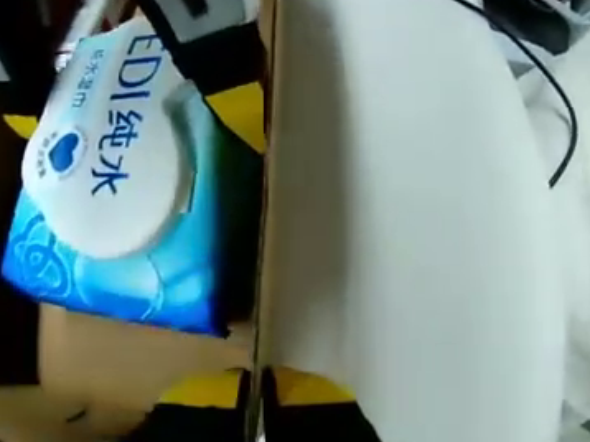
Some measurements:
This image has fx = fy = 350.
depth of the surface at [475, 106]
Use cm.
Maybe 19.1 centimetres.

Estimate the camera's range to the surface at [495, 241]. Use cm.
The depth is 16.8 centimetres.

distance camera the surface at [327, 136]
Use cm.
It's 18.0 centimetres away.

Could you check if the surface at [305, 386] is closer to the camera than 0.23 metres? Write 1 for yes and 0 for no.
1

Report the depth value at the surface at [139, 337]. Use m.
0.157 metres.

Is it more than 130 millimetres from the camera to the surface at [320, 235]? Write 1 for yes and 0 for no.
1

